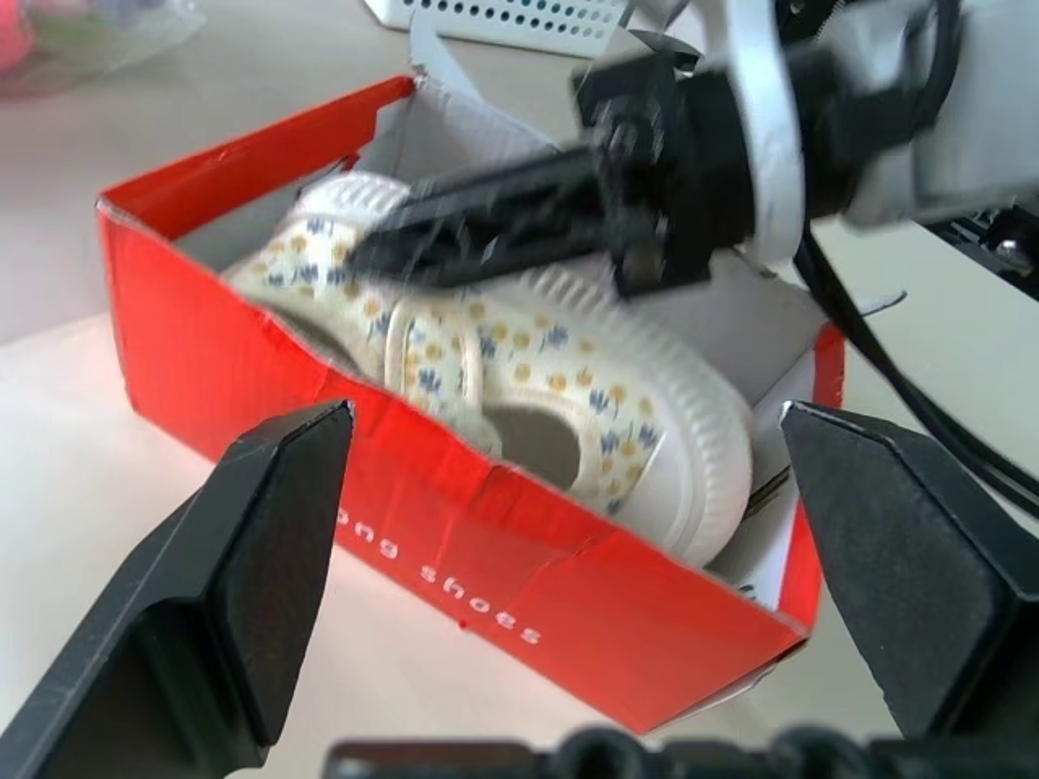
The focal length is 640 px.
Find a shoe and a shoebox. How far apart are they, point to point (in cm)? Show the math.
Shoe: pixel (622, 421), depth ≈ 17.5 cm
Shoebox: pixel (646, 636), depth ≈ 15.6 cm
Offset across the image ≈ 5.2 cm
Depth offset = 17.5 - 15.6 = 1.9 cm
Distance = √(offset across the image² + depth offset²) = √(5.2² + 1.9²) = 5.5 cm
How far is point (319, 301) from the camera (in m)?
0.177
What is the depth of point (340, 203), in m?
0.190
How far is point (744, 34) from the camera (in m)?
0.138
